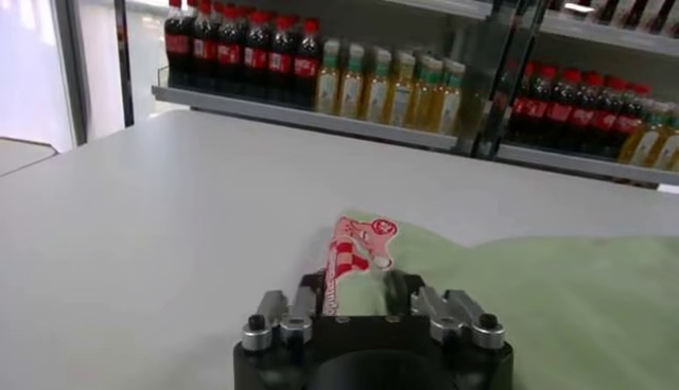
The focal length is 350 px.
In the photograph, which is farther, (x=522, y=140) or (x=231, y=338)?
(x=522, y=140)

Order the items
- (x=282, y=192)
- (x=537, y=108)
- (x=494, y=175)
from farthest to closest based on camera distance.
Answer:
(x=537, y=108) > (x=494, y=175) > (x=282, y=192)

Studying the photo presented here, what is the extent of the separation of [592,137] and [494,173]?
772 mm

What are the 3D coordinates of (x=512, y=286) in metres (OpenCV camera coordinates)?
(0.131, 0.065, 0.263)

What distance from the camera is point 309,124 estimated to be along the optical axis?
1.02m

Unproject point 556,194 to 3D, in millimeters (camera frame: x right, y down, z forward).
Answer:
(308, -9, 493)

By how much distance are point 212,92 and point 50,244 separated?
0.86 metres

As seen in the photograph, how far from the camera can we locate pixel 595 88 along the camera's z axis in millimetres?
1010

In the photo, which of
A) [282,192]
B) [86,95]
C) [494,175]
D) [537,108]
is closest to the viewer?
[282,192]

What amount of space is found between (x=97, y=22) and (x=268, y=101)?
43.95 inches

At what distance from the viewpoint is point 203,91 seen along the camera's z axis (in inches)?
39.11

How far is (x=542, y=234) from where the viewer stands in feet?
1.21

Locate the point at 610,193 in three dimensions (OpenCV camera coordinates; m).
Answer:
(0.428, -0.012, 0.548)

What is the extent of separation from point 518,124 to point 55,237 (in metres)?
1.13

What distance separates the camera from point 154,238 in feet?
0.82

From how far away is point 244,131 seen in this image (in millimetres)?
497

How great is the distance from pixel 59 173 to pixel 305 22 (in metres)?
0.90

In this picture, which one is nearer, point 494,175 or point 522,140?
point 494,175

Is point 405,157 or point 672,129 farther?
point 672,129

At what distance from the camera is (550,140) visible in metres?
1.07

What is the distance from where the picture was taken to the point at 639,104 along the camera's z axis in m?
1.02

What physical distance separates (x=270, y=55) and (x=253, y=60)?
0.162 ft

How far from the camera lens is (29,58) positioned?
1.58m
